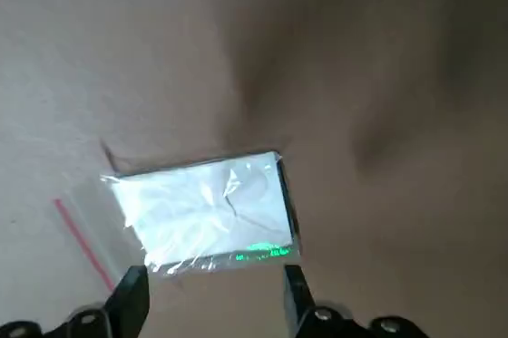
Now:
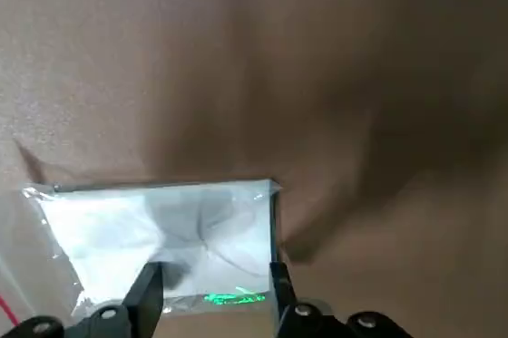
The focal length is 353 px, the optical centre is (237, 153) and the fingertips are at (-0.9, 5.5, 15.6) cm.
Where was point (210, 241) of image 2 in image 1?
[236, 206]
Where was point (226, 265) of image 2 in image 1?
[251, 226]
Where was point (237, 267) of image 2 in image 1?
[260, 226]
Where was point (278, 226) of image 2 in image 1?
[289, 188]
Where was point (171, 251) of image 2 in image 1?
[208, 217]
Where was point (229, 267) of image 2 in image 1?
[254, 227]
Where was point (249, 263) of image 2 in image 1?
[270, 221]
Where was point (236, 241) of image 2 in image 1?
[257, 204]
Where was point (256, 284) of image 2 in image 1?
[279, 240]
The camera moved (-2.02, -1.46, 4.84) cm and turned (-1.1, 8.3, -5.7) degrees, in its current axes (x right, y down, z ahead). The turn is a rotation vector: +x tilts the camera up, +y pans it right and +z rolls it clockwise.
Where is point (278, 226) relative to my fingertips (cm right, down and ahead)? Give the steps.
Same point in image 1: (289, 188)
Lens distortion: small
With the camera's turn undone = (289, 188) rotated by (1.1, -8.3, 5.7) degrees = (234, 183)
Disparity in x = 234 - 278 = -44 px
Pixels from centre = 234 - 237 = -3 px
Depth = (focal length * move right - pixels from centre * move ahead) / disparity = (353 * (-2.02) - (-3) * 4.84) / (-44) = (-713.06 - (-14.52)) / (-44) = -698.54 / (-44) = 15.9 cm
Right of the camera = (x - centre x) * depth / focal length = (278 - 237) * 15.9 / 353 = 1.8 cm
Down from the camera = (y - centre y) * depth / focal length = (226 - 153) * 15.9 / 353 = 3.3 cm
From the fingertips = (right, down, depth) - fingertips = (1.8, 3.3, 15.9) - (-0.9, 5.5, 15.6) = (2.7, -2.2, 0.3) cm
Would closing now pinch that exact spot? no
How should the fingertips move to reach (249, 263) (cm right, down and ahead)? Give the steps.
Same point in image 1: (270, 221)
Lens distortion: small
With the camera's turn undone = (270, 221) rotated by (1.1, -8.3, 5.7) degrees = (212, 214)
Disparity in y = 214 - 263 = -49 px
Pixels from centre = 214 - 153 = 61 px
Depth = (focal length * move down - pixels from centre * move ahead) / disparity = (353 * (-1.46) - 61 * 4.84) / (-49) = (-515.38 - 295.24) / (-49) = -810.62 / (-49) = 16.5 cm
Right of the camera = (x - centre x) * depth / focal length = (249 - 237) * 16.5 / 353 = 0.6 cm
Down from the camera = (y - centre y) * depth / focal length = (263 - 153) * 16.5 / 353 = 5.1 cm
From the fingertips = (right, down, depth) - fingertips = (0.6, 5.1, 16.5) - (-0.9, 5.5, 15.6) = (1.5, -0.4, 0.9) cm
Would closing now pinch that exact spot? maybe
